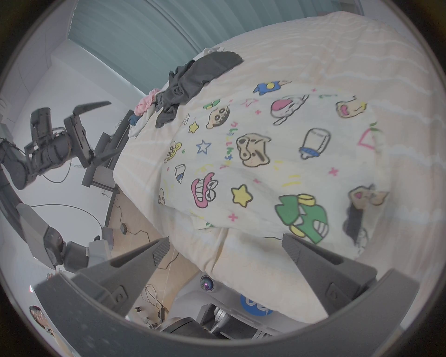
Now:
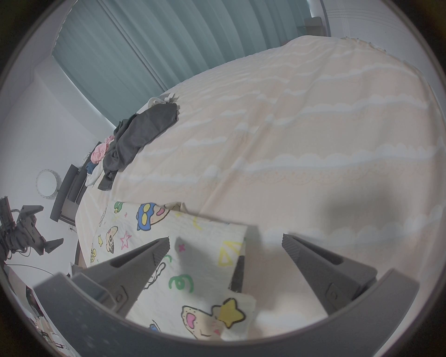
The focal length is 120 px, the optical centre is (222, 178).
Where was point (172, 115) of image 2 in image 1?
[236, 57]
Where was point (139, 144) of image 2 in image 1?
[205, 79]
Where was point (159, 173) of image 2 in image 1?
[246, 86]
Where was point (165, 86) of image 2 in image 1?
[199, 49]
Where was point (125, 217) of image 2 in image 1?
[231, 100]
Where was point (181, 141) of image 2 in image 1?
[260, 69]
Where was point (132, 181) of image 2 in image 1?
[208, 101]
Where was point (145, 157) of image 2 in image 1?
[218, 85]
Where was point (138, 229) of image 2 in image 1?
[262, 93]
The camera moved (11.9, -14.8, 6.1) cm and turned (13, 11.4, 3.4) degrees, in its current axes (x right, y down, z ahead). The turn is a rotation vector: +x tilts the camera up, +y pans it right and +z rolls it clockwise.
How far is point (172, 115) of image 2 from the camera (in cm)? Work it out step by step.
Same point in image 1: (236, 57)
Lens distortion: too large to triangulate
Depth by eye ≈ 35.2 cm
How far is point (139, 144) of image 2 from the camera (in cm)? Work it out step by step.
Same point in image 1: (205, 79)
Lens distortion: too large to triangulate
Depth by eye ≈ 34.0 cm
